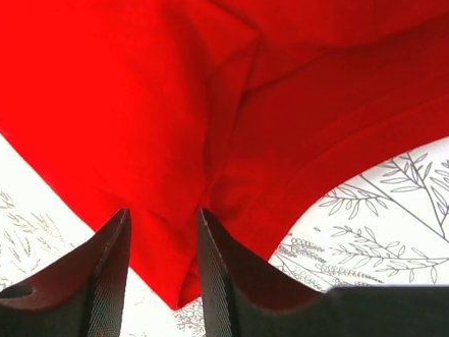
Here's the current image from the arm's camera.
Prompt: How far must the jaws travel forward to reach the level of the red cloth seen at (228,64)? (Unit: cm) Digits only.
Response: 4.1

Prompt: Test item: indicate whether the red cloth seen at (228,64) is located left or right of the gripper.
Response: right

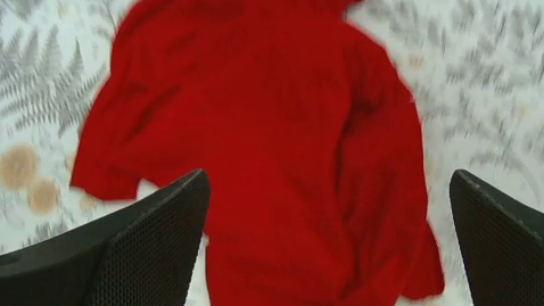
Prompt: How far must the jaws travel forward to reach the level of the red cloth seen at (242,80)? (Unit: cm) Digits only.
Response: 18.6

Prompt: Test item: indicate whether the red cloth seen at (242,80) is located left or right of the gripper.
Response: left

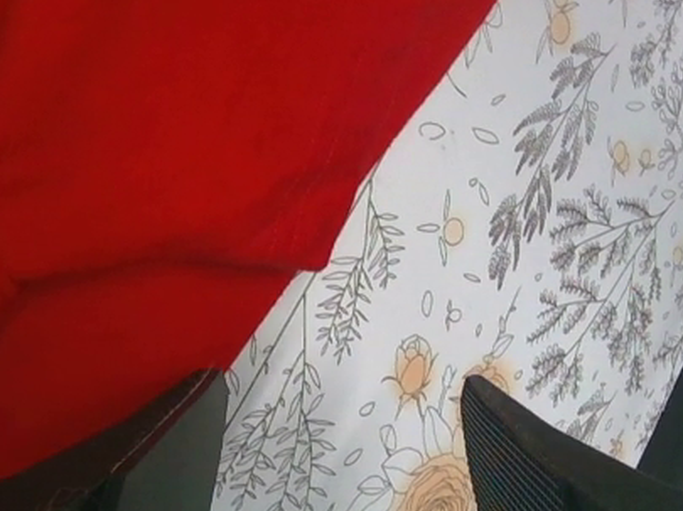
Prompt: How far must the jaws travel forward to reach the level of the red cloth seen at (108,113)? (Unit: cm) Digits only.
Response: 3.1

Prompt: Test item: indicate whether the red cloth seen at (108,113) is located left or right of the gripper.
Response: left

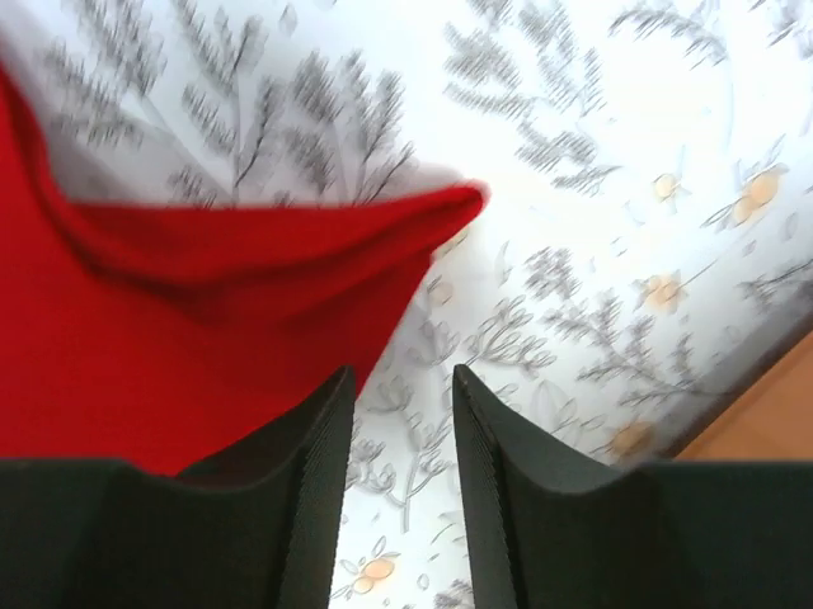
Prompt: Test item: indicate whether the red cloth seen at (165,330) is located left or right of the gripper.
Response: left

